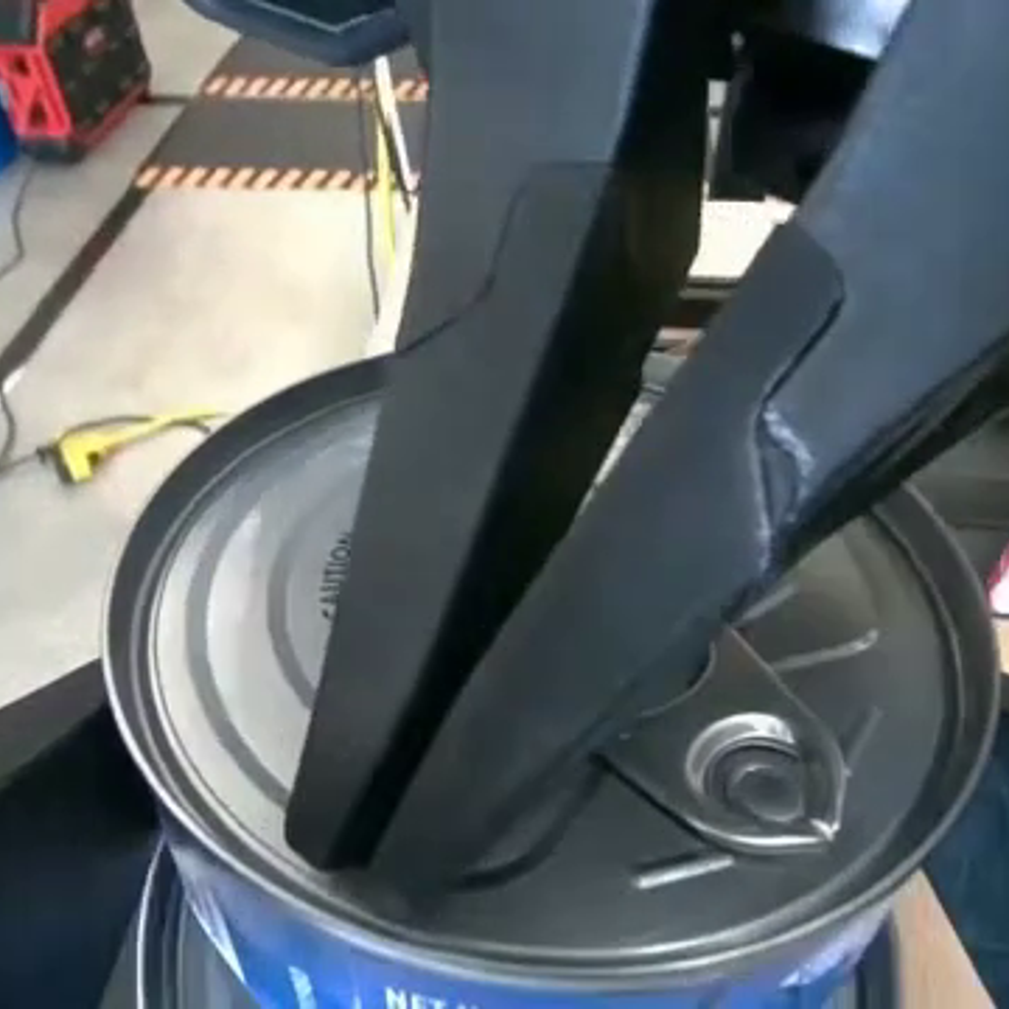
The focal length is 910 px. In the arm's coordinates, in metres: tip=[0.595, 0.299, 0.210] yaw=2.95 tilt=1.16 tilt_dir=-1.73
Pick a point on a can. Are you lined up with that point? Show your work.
Can: at (665, 814)
Going straight down, the gripper lands at: (531, 672)
Error right in the picture: about 0.010 m
Error up in the picture: about -0.029 m
Picture right, in the arm's axes = (cos(yaw), sin(yaw)) = (cos(2.95), sin(2.95)) = (-0.982, 0.190)
Picture up, in the arm's axes = (-sin(yaw), cos(yaw)) = (-0.190, -0.982)
Move = error right * picture right + error up * picture up = 0.010 * (-0.982, 0.190) + (-0.029) * (-0.190, -0.982) = (-0.004, 0.030) m
New position = tip + move = (0.595, 0.299) + (-0.004, 0.030) = (0.591, 0.329) m
Distance to move = sqrt((-0.004)^2 + 0.030^2) = 0.030 m
Lined up (within 0.02 m)? 0.030 >= 0.02, so no
